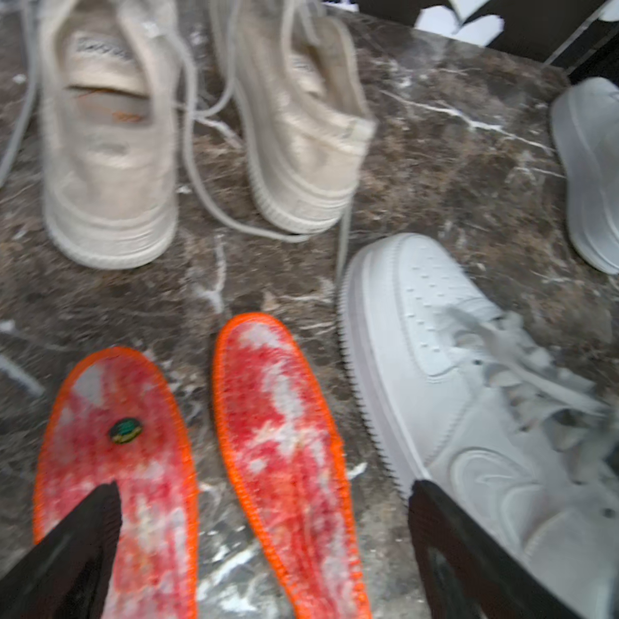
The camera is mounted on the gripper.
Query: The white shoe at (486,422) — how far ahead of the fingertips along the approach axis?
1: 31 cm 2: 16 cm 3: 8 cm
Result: 3
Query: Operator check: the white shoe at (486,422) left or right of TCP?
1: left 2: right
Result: 2
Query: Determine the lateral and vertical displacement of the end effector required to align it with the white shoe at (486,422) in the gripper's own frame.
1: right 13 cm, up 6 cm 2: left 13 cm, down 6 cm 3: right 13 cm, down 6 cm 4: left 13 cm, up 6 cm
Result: 3
